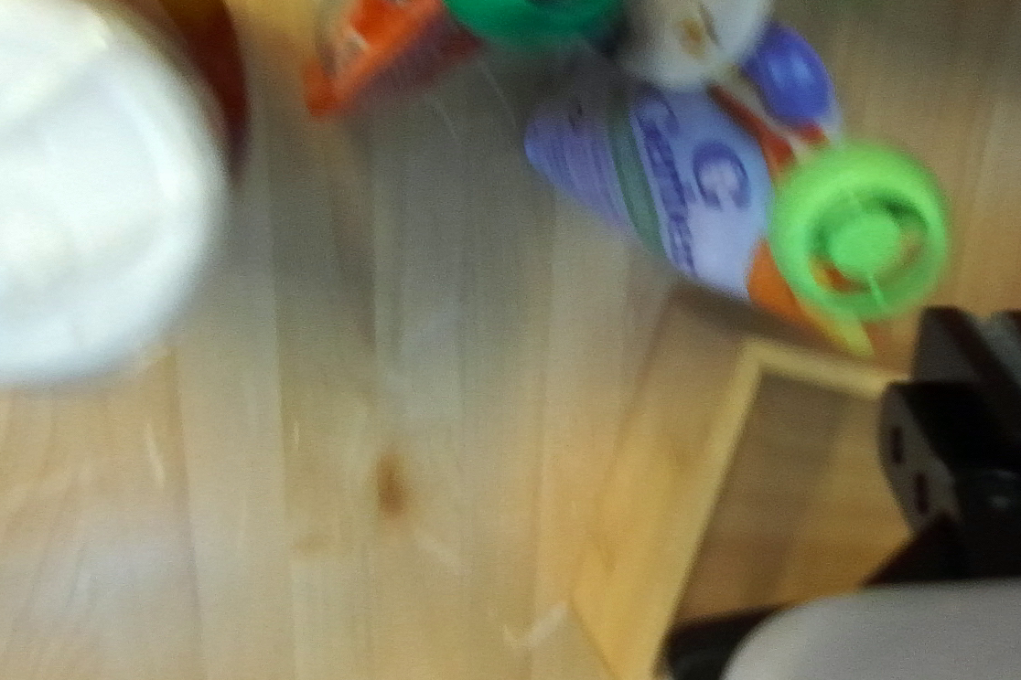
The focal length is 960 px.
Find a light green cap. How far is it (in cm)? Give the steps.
Position in the image: (858, 209)
Edge pixels: (837, 315), (882, 146)
Size in the image = √((882 − 837)² + (315 − 146)²) = 175 px
Real size ≈ 3.0 cm
Depth = focal length × real size / size in the image = 960 × 3.0 / 175 = 16.5 cm
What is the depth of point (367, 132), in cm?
27.2
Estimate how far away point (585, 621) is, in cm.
34.7
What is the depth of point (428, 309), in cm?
29.8
